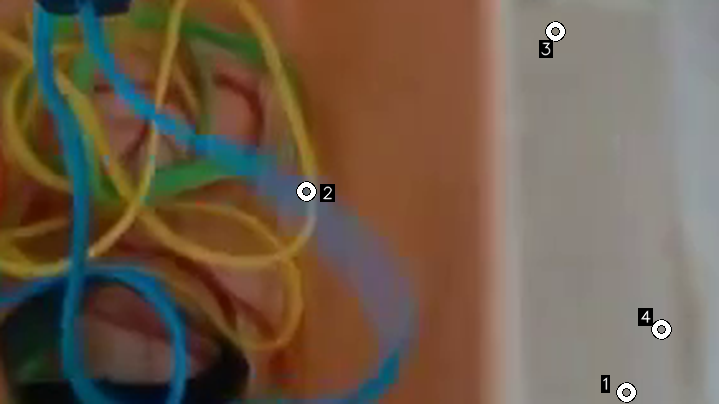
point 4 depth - 248 millimetres.
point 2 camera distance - 217 millimetres.
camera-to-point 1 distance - 241 millimetres.
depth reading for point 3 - 254 millimetres.
